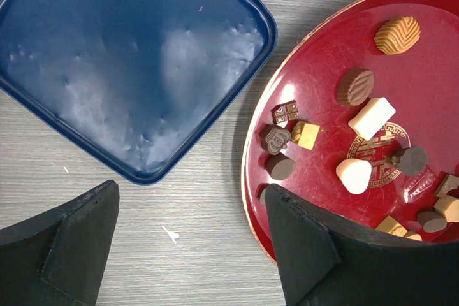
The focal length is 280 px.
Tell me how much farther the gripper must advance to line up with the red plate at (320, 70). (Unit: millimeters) Roughly 136 millimeters.
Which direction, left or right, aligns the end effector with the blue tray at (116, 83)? Left, that's it.
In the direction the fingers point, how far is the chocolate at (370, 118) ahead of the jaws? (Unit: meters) Around 0.104 meters forward.
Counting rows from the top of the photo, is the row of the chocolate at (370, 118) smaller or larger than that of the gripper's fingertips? The row number is smaller for the chocolate at (370, 118).
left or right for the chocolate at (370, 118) The chocolate at (370, 118)? right.
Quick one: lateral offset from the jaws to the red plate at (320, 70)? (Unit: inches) My estimate is 4.6 inches to the right.
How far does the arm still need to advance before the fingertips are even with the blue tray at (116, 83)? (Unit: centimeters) The blue tray at (116, 83): 11.4 centimeters.
